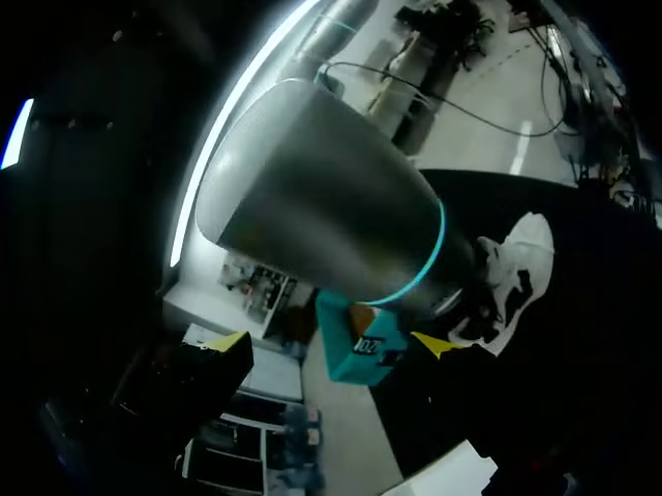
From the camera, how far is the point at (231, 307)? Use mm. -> 3481
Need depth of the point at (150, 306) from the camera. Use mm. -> 2667
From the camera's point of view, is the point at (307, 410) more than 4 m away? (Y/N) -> N
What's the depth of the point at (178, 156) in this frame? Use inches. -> 89.3
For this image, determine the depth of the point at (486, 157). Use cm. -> 130.2
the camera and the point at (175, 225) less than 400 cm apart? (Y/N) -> Y
